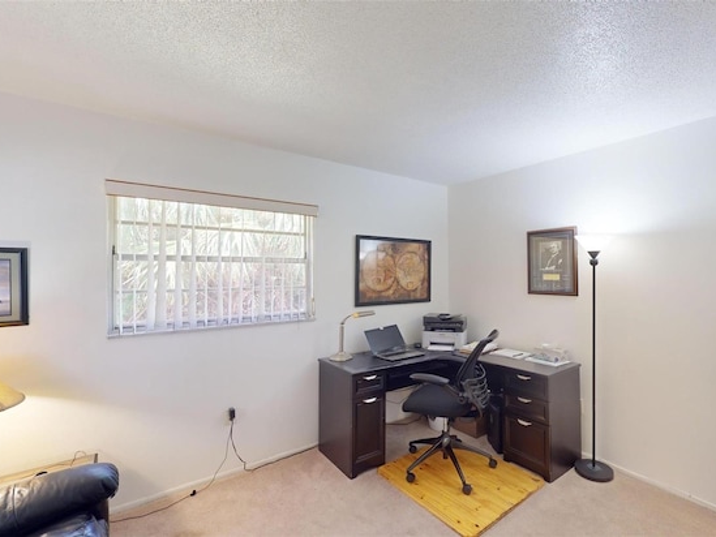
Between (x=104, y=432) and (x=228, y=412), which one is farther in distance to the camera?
(x=228, y=412)

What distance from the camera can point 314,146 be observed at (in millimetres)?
2693

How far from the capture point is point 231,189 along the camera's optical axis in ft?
8.41

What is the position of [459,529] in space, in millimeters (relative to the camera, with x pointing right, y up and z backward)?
(582, -1500, -1982)

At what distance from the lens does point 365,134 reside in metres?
2.47

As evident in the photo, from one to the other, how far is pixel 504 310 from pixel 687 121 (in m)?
1.91

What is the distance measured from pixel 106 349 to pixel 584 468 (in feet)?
11.2

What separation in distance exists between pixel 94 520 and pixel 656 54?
312 centimetres

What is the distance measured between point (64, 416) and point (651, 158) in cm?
417

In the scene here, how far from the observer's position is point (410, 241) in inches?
143

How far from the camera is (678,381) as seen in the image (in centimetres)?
233

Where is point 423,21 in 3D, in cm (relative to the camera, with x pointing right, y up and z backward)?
(25, 96, -134)

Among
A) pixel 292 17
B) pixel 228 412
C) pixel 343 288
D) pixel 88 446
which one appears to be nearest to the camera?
pixel 292 17

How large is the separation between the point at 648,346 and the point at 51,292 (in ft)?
12.7

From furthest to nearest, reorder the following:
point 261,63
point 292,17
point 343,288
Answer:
point 343,288 → point 261,63 → point 292,17

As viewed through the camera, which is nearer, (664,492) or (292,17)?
(292,17)

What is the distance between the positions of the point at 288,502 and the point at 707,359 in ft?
9.33

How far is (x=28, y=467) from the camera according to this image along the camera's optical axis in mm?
1902

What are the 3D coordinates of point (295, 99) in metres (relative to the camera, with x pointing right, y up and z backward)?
(-0.36, 0.96, -1.95)

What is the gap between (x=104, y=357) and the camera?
2120 millimetres

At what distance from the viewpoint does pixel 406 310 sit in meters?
3.61

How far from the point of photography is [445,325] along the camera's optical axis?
11.0 feet

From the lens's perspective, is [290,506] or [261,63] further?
[290,506]
